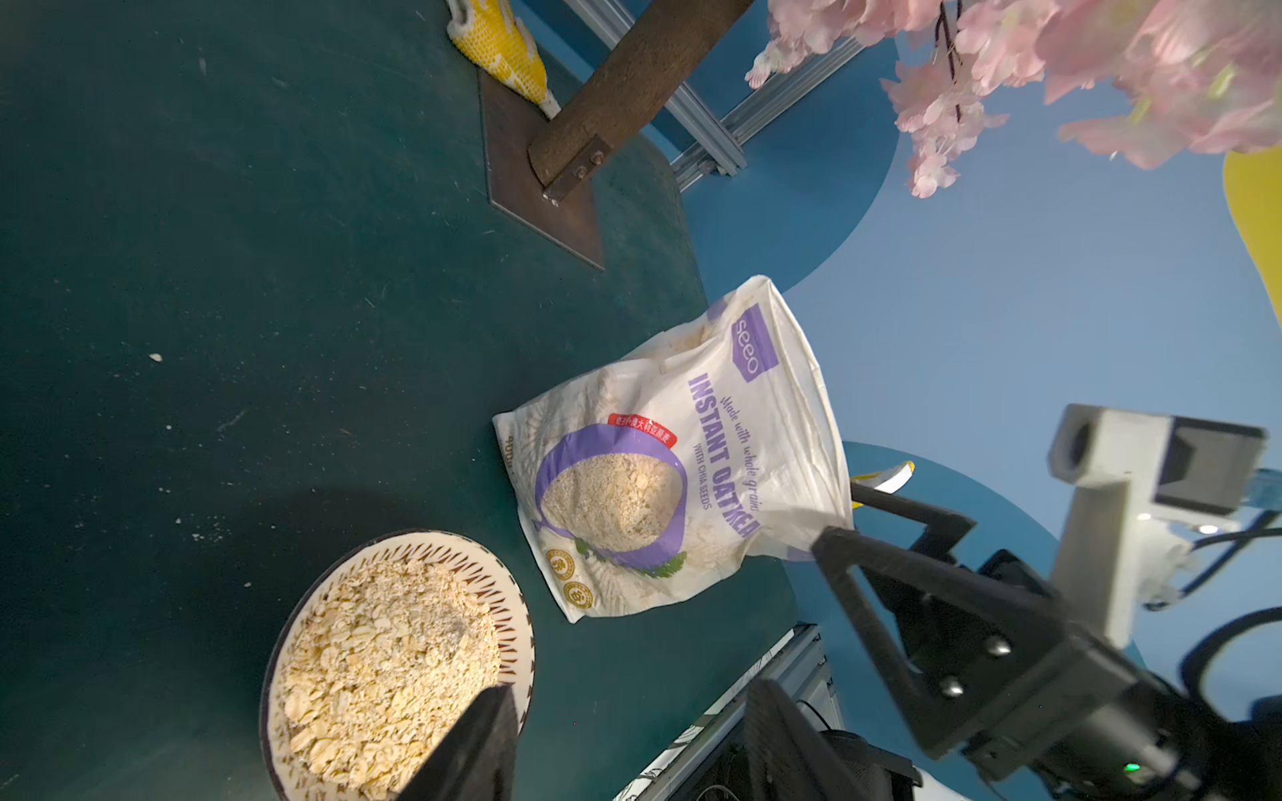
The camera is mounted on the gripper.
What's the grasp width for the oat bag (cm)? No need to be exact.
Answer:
The width across the oat bag works out to 12 centimeters.
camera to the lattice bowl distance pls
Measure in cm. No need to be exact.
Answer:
From where the picture was taken, the lattice bowl is about 22 centimeters away.
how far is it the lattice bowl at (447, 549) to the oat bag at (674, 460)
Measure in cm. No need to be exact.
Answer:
Taking depth into account, the lattice bowl at (447, 549) and the oat bag at (674, 460) are 12 centimeters apart.
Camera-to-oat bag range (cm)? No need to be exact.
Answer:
The oat bag appears at a camera distance of 23 centimeters.
